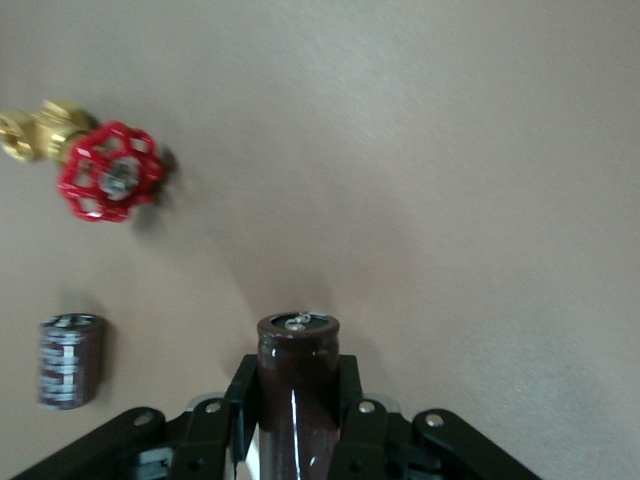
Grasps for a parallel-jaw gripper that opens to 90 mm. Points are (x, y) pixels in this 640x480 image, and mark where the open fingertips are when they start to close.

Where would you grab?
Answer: [[97, 228], [156, 117]]

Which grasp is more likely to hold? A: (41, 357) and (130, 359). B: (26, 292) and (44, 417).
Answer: A

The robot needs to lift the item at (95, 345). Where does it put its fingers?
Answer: [[66, 294], [103, 412]]

